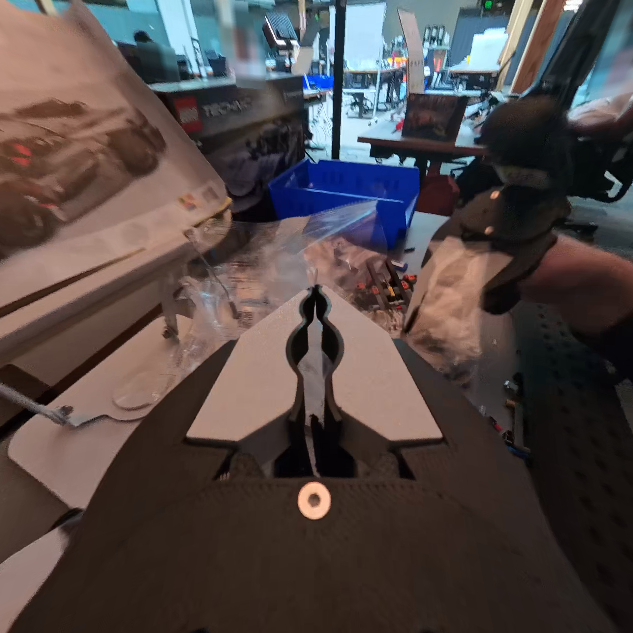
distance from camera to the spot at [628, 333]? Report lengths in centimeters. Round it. 26 centimeters, roughly.
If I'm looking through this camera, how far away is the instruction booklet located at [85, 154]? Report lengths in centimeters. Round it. 21 centimeters or so.
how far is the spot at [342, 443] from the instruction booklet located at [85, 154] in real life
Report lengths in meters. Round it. ~0.29 meters
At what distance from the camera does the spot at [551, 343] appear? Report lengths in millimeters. Roughly 342 millimeters.
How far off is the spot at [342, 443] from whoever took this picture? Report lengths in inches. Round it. Roughly 3 inches from the viewpoint.
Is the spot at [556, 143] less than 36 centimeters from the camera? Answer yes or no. yes
